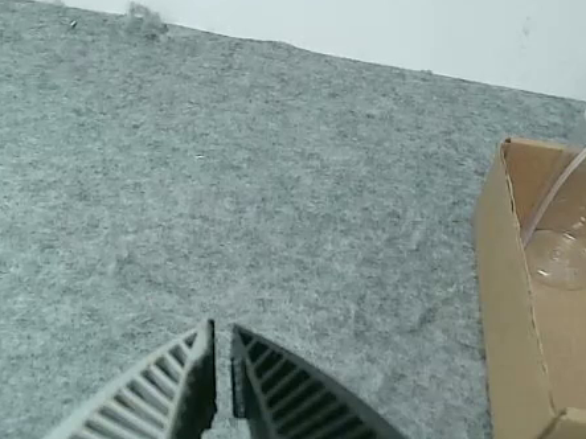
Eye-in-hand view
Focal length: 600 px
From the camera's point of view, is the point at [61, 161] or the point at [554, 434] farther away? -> the point at [61, 161]
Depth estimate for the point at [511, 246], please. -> It's about 27.2 cm away.
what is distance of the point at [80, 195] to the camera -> I'd estimate 33.3 cm.
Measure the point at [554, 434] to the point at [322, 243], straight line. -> ~15.4 cm
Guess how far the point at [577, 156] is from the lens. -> I'd say 29.1 cm.
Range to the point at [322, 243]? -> Somewhere near 32.8 cm.
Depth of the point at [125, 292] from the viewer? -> It's 29.2 cm away.
